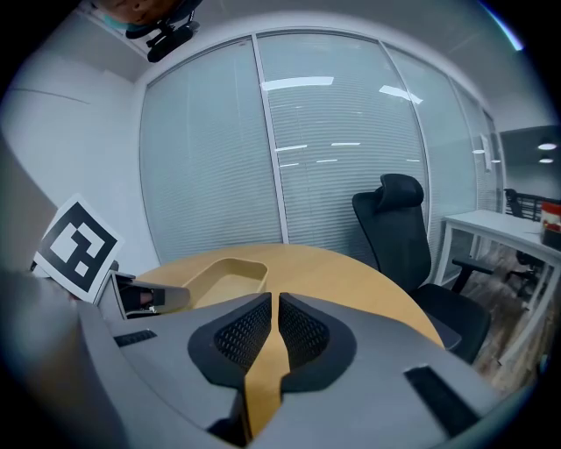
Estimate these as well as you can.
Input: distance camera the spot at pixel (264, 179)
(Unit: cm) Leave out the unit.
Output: 67.9
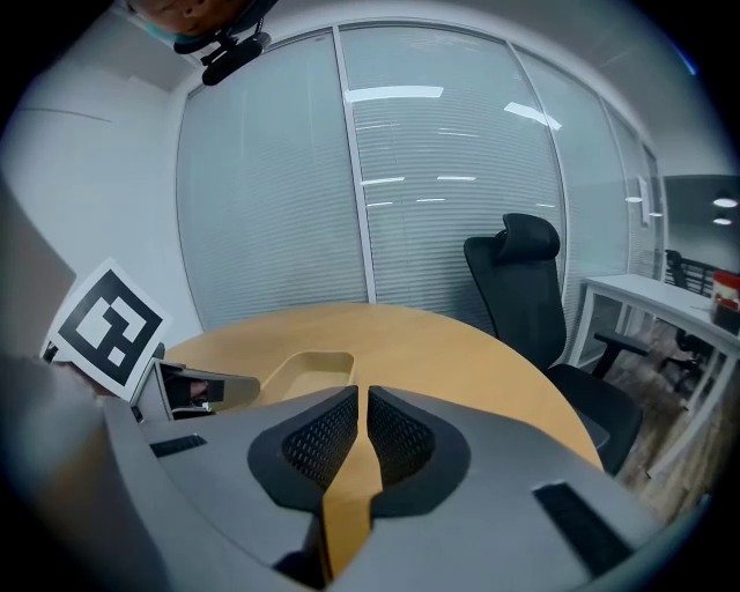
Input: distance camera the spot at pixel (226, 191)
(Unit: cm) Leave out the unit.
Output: 59.7
